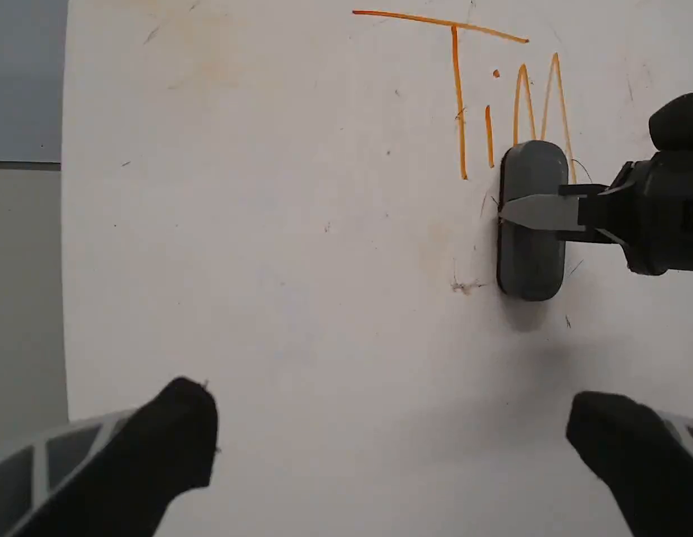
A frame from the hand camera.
[INFO] pixel (x=303, y=317) depth from viewpoint: 36 cm
[INFO] viewer distance to pixel (x=252, y=22): 33 cm
[INFO] pixel (x=23, y=170) distance from viewpoint: 91 cm
[INFO] pixel (x=303, y=317) to pixel (x=240, y=413) dist: 7 cm
[INFO] depth order pixel (x=565, y=32) vs pixel (x=240, y=413) - farther: Pixel (x=565, y=32)
[INFO] pixel (x=223, y=330) behind pixel (x=84, y=44) (depth): 5 cm
[INFO] pixel (x=84, y=44) / pixel (x=223, y=330) distance: 18 cm
